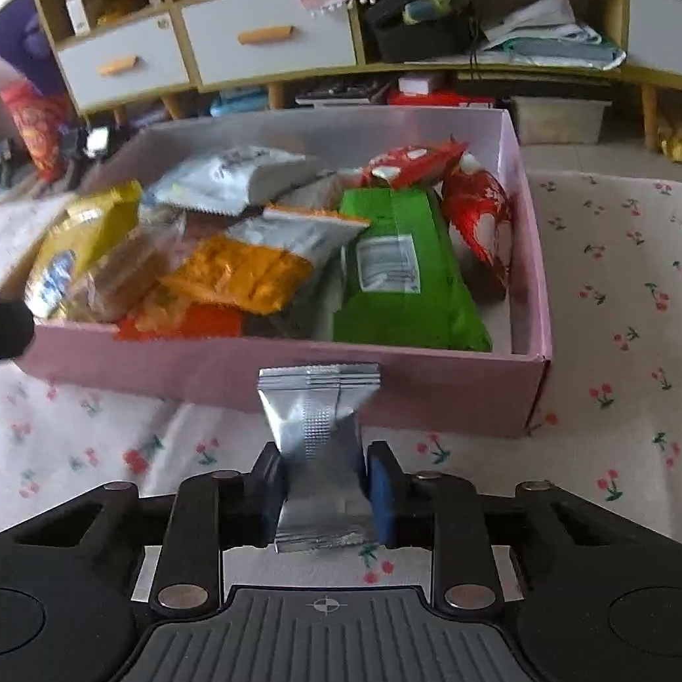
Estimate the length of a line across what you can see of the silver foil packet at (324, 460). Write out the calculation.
Physical span ≈ 5.1 cm
Edges: (318, 365), (330, 547)
Apparent span = sqrt((330 - 318)^2 + (547 - 365)^2) = 182 px
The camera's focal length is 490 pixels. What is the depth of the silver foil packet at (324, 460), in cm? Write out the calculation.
Depth = focal length * physical span / apparent span = 490 * 5.1 / 182 = 13.7 cm
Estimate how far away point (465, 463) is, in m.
0.167
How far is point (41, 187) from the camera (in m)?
1.281
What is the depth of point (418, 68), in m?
0.869
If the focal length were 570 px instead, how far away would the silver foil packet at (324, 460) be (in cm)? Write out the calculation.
Depth = focal length * physical span / apparent span = 570 * 5.1 / 182 = 16.0 cm
